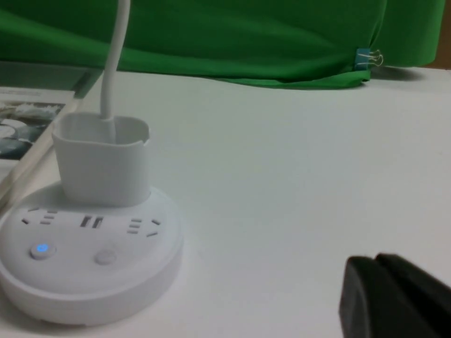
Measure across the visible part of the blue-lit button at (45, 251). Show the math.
Real span ≈ 1.6 cm
Edges: (30, 251), (55, 251)
Span in pixels = 55 - 30 = 25 px
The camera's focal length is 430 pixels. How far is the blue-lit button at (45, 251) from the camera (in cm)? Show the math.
Distance from the camera = focal length × real span / span in pixels = 430 × 1.6 / 25 = 27.5 cm
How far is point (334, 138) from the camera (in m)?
0.504
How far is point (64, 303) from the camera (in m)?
0.263
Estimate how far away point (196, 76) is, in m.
0.630
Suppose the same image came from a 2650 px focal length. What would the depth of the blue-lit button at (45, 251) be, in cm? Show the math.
Distance from the camera = focal length × real span / span in pixels = 2650 × 1.6 / 25 = 169.6 cm
